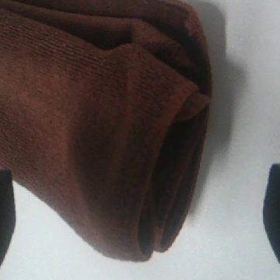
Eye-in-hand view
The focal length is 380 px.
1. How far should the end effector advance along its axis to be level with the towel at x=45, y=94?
4 centimeters forward.
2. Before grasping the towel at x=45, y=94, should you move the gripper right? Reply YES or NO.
NO
